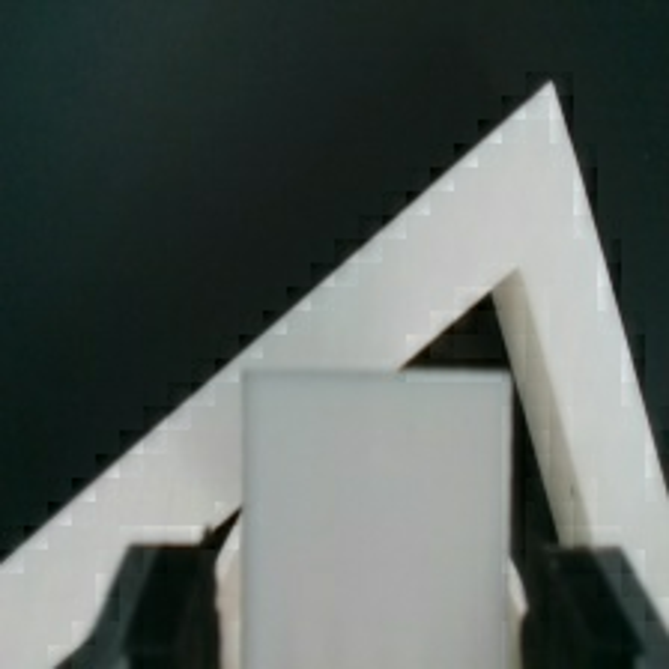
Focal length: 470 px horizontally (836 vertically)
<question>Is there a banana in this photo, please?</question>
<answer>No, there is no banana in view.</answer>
<question>Which of the two, the point near (374, 494) or the spot at (19, 85), is further from the camera? Reply in plain English.</question>
<answer>Farther: the spot at (19, 85)</answer>
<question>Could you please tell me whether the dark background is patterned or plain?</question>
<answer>It looks plain.</answer>
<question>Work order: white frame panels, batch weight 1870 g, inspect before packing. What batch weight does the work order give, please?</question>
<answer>1870 g</answer>
<question>How much further from the camera does the spot at (117, 279) appear to be than the spot at (479, 446)? Reply in plain English.</question>
<answer>91 mm more distance.</answer>
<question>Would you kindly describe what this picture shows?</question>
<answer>A pale grey rectangular object sits between two blurry dark gripper fingertips, in front of a white angular frame with a pointed corner on a dark surface.</answer>
<question>How far apart are the spot at (464, 494) and the point near (374, 494) in real space, point to point? Reply in plain English.</question>
<answer>12 mm or so.</answer>
